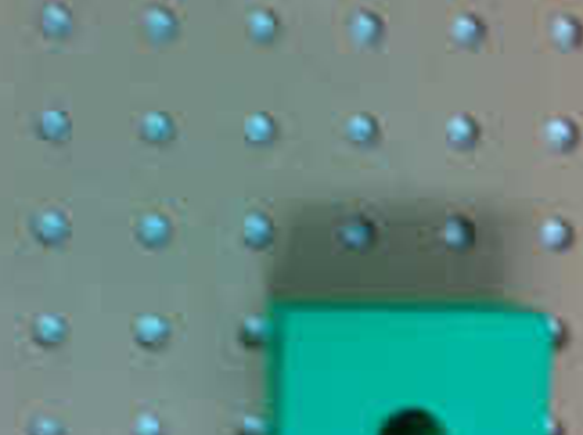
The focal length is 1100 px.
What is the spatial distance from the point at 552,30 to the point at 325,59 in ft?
0.187

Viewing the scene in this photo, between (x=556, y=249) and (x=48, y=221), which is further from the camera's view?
(x=556, y=249)

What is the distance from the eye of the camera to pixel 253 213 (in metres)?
0.271

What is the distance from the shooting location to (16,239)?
262 millimetres

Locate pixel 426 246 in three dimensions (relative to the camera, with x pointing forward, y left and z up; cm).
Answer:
(27.9, -3.3, -0.7)

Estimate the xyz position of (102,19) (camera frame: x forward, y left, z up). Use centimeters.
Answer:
(26.2, 4.5, 4.8)

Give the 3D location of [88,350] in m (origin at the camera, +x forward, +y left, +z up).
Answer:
(0.267, 0.050, -0.033)

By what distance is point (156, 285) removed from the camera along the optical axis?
268mm

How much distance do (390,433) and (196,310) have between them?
0.238 meters

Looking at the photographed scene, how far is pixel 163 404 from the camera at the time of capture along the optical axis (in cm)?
27.1

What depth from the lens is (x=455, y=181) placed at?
0.917 ft

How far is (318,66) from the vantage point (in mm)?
272

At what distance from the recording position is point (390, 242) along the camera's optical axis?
0.277 meters

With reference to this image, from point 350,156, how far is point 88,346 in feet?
0.262

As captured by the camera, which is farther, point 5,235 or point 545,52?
point 545,52

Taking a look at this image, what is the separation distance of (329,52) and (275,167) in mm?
31

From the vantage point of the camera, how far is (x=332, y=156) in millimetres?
274

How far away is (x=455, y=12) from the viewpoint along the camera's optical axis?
0.277m

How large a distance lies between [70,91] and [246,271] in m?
0.204
